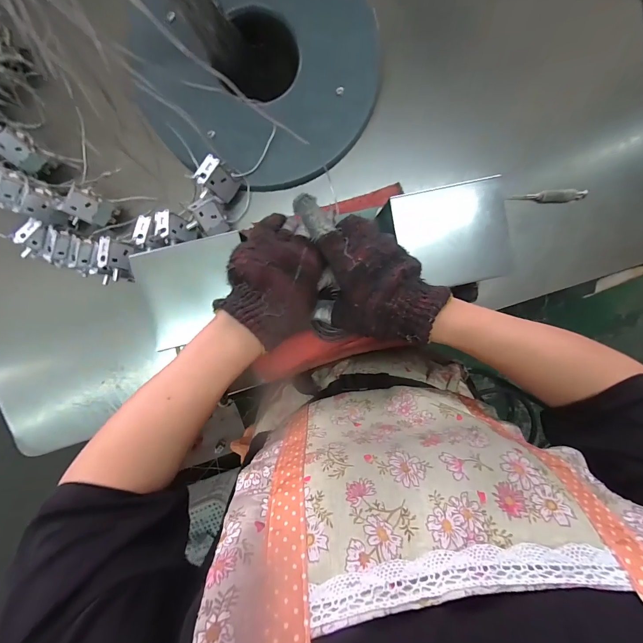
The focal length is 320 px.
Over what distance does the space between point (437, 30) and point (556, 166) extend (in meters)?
0.283

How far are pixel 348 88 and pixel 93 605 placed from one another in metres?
0.558

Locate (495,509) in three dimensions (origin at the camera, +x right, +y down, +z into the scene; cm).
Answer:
(10.4, 11.3, 18.3)

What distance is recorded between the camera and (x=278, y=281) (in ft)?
0.975

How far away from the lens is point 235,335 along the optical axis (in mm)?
292

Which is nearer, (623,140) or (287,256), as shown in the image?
(287,256)

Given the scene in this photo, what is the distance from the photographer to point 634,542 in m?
0.165

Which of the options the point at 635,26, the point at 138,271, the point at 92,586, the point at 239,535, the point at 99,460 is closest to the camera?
the point at 239,535

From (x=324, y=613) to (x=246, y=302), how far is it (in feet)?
0.757

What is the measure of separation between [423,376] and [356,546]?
24.4cm

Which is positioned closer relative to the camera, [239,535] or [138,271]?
[239,535]

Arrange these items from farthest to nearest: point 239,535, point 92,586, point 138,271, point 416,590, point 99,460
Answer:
point 138,271 > point 99,460 > point 92,586 > point 239,535 > point 416,590

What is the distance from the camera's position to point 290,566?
16.7 centimetres

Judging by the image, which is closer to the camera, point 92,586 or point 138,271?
point 92,586

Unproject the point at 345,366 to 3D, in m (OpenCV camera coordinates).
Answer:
(0.030, 0.057, 0.391)

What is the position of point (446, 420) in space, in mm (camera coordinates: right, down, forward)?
(103, 82, 255)

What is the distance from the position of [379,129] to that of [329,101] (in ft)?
0.755

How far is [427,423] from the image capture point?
10.24 inches

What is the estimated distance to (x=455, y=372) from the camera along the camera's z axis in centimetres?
41.3

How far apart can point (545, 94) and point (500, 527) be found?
1.961 feet

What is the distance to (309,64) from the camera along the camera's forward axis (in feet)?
1.402

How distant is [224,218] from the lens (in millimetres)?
419

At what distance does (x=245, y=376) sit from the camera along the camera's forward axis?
470 millimetres
